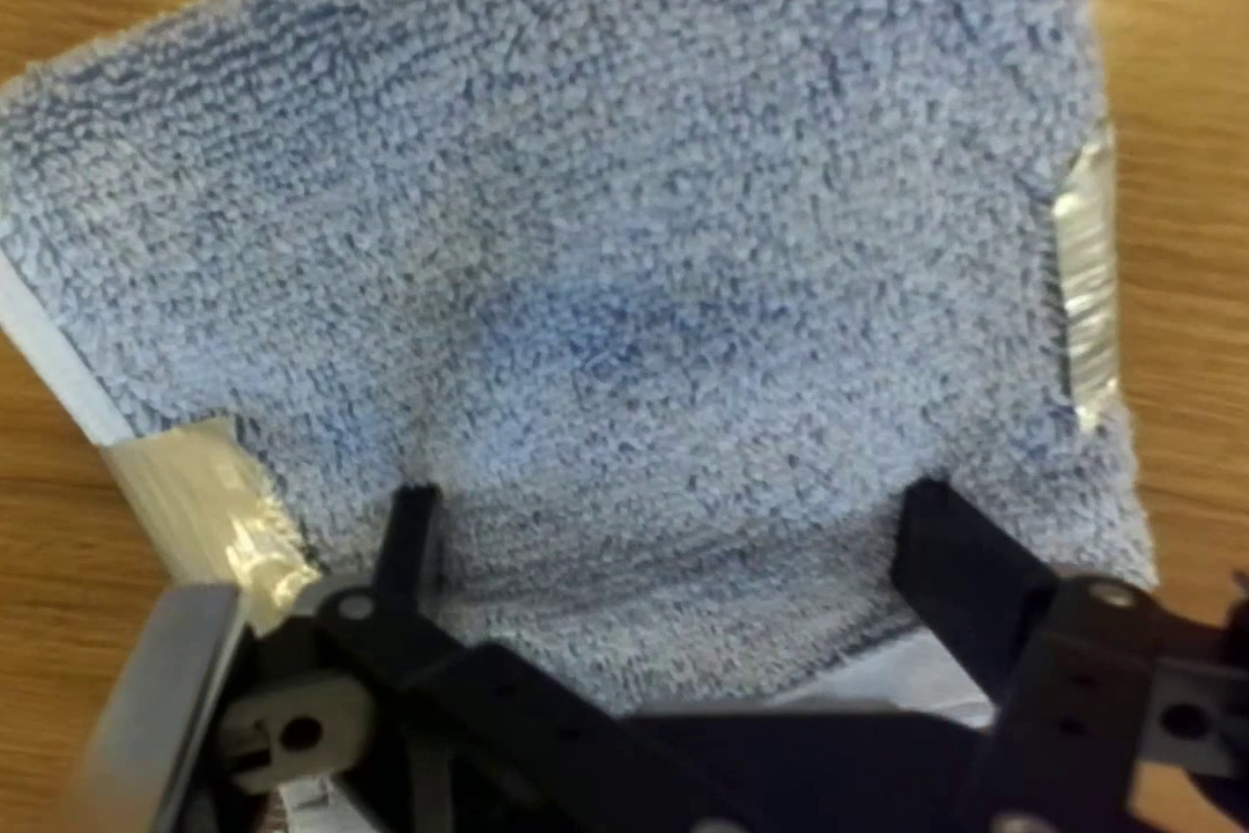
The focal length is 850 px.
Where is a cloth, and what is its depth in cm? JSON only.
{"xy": [586, 258], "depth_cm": 14.4}
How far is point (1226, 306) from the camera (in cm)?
16.2
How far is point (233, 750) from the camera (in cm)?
10.4
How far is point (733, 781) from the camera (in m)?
0.09
